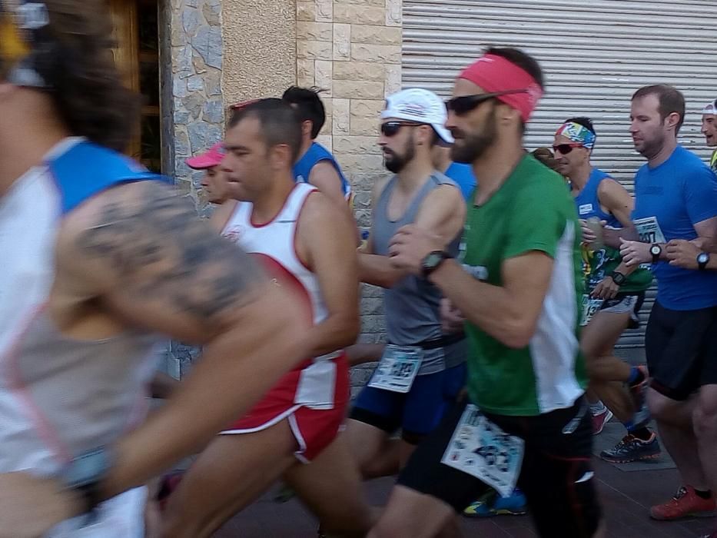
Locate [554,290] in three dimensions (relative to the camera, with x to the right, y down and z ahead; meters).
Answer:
(0.62, 0.07, 2.93)

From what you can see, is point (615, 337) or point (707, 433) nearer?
point (707, 433)

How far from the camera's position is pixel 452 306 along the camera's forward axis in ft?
10.8

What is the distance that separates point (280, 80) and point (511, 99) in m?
3.89

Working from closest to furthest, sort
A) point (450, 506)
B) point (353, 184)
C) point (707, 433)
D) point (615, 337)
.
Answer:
point (450, 506), point (707, 433), point (615, 337), point (353, 184)

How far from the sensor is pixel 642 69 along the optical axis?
26.2 ft

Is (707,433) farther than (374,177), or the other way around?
(374,177)

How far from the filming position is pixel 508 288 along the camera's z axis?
2768 mm

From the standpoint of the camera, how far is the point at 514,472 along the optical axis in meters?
2.92

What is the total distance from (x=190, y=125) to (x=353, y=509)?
156 inches

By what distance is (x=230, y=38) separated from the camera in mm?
6602

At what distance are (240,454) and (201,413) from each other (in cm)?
173

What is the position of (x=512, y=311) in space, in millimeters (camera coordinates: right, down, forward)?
(452, 125, 2729)

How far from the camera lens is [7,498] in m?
1.23

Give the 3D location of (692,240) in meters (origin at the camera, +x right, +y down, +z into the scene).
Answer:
(1.65, -0.14, 4.60)

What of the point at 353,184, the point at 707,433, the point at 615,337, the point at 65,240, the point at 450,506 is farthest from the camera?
the point at 353,184

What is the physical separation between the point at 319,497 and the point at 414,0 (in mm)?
4878

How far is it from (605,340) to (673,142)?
1308mm

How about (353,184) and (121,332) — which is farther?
(353,184)

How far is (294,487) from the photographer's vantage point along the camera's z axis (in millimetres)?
3268

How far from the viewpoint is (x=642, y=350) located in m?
7.91

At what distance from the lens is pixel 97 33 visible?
55.9 inches

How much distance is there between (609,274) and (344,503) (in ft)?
10.7
